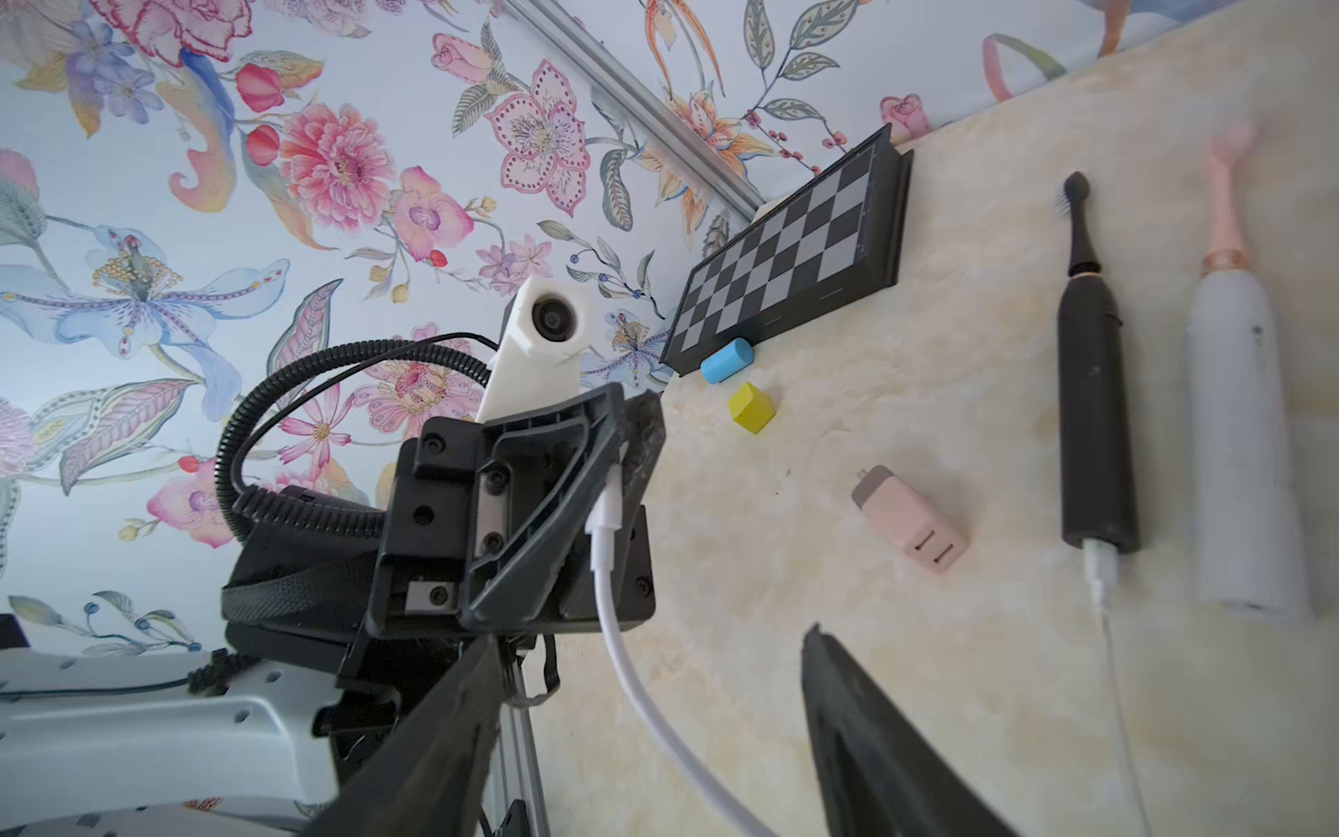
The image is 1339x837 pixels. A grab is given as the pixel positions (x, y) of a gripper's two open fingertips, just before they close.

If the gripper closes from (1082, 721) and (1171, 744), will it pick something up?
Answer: Yes

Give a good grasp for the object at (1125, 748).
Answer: [[1082, 720], [1166, 733]]

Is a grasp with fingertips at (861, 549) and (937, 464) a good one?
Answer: Yes

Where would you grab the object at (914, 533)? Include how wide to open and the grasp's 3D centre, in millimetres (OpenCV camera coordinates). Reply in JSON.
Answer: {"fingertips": [[886, 557], [947, 488]], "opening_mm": 51, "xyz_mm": [151, 66, 270]}

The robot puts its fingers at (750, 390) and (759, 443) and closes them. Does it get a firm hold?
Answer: Yes

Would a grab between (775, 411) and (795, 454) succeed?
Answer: No

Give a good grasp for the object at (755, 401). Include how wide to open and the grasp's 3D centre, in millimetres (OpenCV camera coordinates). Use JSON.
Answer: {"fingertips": [[741, 430], [776, 400]], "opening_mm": 46, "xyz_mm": [99, 12, 448]}

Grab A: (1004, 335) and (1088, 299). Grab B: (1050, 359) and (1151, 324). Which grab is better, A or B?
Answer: B

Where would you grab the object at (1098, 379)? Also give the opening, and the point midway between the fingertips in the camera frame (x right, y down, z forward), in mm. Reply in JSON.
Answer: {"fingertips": [[1046, 340], [1156, 313]], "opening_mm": 43, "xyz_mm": [231, -36, 243]}

